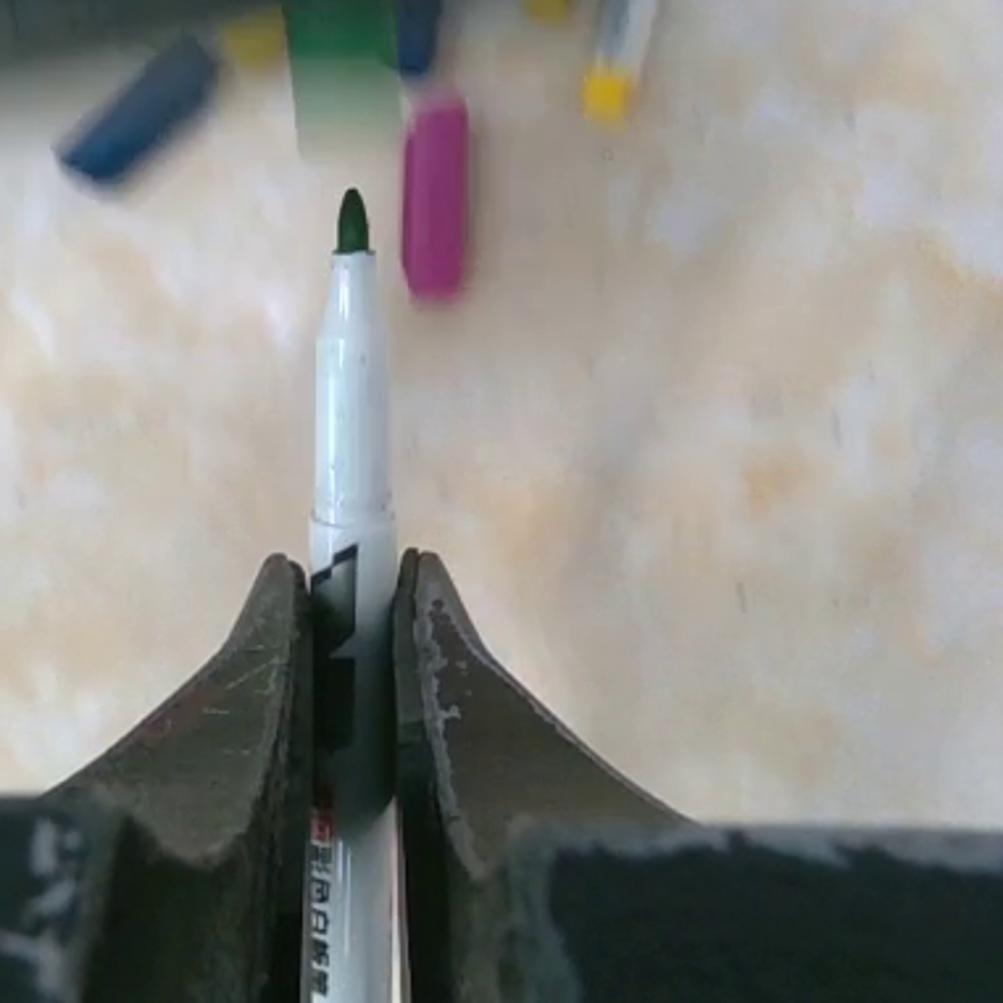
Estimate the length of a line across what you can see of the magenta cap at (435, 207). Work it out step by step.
True size ≈ 4.2 cm
Edge pixels: (433, 299), (438, 99)
Apparent size = sqrt((438 - 433)^2 + (299 - 99)^2) = 200 px
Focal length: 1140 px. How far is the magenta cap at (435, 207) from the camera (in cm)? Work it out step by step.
Distance = focal length * true size / apparent size = 1140 * 4.2 / 200 = 23.9 cm
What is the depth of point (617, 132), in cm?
23.3
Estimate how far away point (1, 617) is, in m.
0.267
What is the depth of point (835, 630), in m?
0.210
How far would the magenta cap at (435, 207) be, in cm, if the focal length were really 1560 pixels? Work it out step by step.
Distance = focal length * true size / apparent size = 1560 * 4.2 / 200 = 32.8 cm
